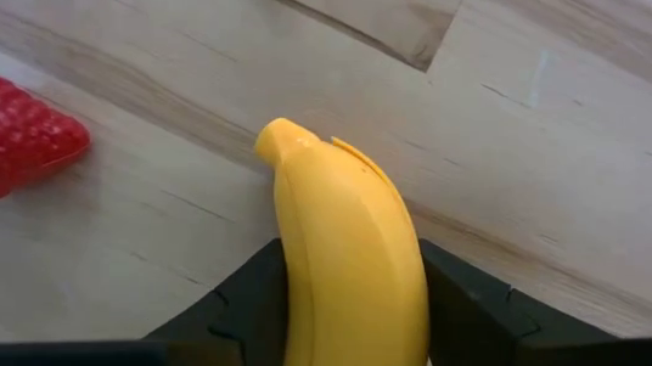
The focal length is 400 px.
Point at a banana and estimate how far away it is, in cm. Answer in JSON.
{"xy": [357, 342], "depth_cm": 7.8}
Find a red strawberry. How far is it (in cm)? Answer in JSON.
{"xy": [9, 140], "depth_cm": 8.7}
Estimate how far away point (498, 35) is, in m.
0.11
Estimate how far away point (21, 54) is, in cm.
10.6
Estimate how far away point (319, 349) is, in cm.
8.0
